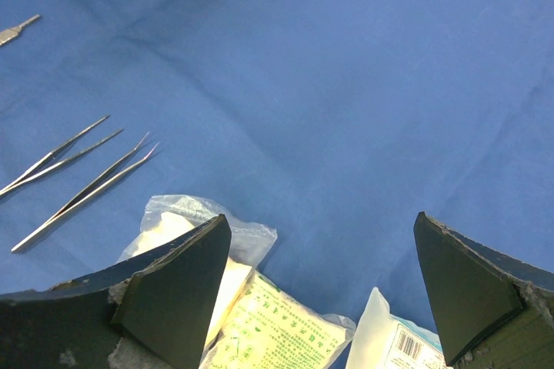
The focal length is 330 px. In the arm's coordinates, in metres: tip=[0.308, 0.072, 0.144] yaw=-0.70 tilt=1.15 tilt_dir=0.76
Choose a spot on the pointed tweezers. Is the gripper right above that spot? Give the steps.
Pointed tweezers: at (96, 187)
Going straight down, the gripper lands at: (282, 244)
Gap right in the image ≈ -0.142 m
Gap up in the image ≈ 0.040 m
Image right, in the arm's axes = (cos(yaw), sin(yaw)) = (cos(-0.70), sin(-0.70)) = (0.765, -0.644)
Image up, in the arm's axes = (-sin(yaw), cos(yaw)) = (0.644, 0.765)
Move = gap right × image right + gap up × image up = -0.142 × (0.765, -0.644) + 0.040 × (0.644, 0.765) = (-0.083, 0.122) m
Goal = tip + move = (0.308, 0.072) + (-0.083, 0.122) = (0.225, 0.194) m
Length of the move = √((-0.083)² + 0.122²) = 0.148 m
Lined up (within 0.02 m)? 0.148 ≥ 0.02, so no
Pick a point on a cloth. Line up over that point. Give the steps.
Cloth: at (343, 114)
Going straight down, the gripper lands at: (282, 244)
Gap right in the image ≈ 0.053 m
Gap up in the image ≈ 0.120 m
Image right, in the arm's axes = (cos(yaw), sin(yaw)) = (cos(-0.70), sin(-0.70)) = (0.765, -0.644)
Image up, in the arm's axes = (-sin(yaw), cos(yaw)) = (0.644, 0.765)
Move = gap right × image right + gap up × image up = 0.053 × (0.765, -0.644) + 0.120 × (0.644, 0.765) = (0.118, 0.058) m
Goal = tip + move = (0.308, 0.072) + (0.118, 0.058) = (0.426, 0.130) m
Length of the move = √(0.118² + 0.058²) = 0.131 m
Lined up to begin with (within 0.02 m)? 0.131 ≥ 0.02, so no
